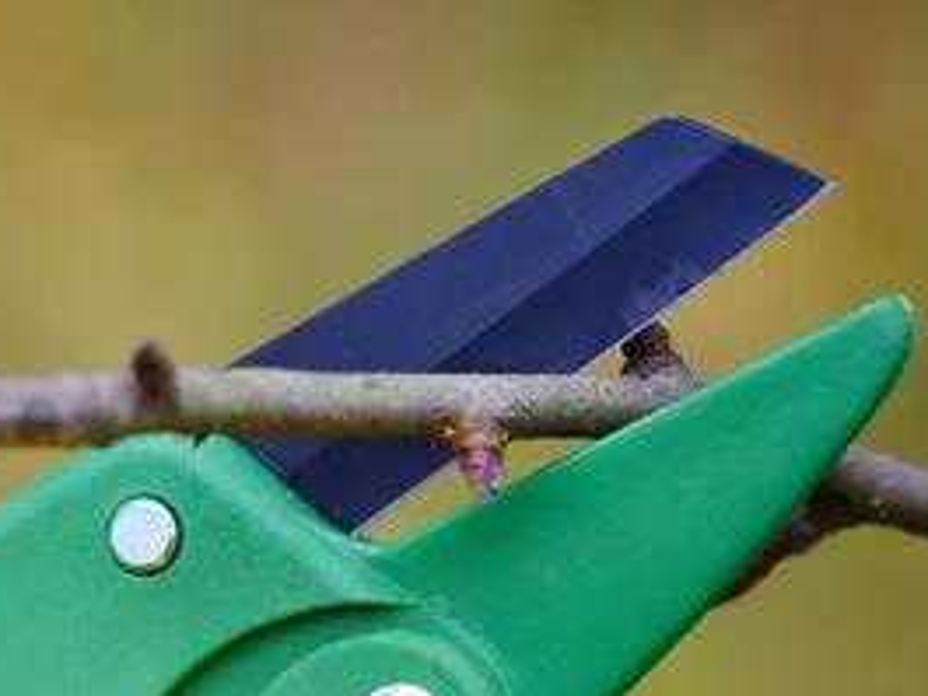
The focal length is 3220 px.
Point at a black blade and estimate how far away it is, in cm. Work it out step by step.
Location: (534, 292)
Endpoints: (260, 459), (765, 152)
Size in pixels = √((765 - 260)² + (459 - 152)²) = 591 px
Real size ≈ 6.5 cm
Depth = focal length × real size / size in pixels = 3220 × 6.5 / 591 = 35.4 cm
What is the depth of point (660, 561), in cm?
34.0
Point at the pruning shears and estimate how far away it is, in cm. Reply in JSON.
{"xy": [334, 634], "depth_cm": 35.4}
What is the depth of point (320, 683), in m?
0.351
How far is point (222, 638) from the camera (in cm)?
35.7
